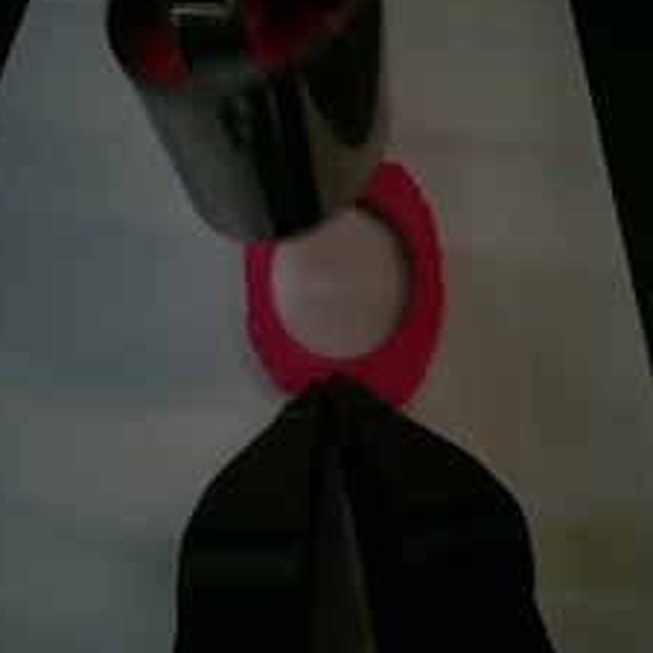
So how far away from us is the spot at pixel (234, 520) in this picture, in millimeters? 75 millimeters
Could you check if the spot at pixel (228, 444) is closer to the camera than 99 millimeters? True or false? False
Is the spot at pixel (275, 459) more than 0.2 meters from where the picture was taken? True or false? False
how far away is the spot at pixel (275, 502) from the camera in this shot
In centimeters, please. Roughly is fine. 8 centimeters
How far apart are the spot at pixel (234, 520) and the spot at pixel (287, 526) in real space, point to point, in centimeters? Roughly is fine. 1 centimeter
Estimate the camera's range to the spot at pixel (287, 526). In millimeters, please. 74 millimeters
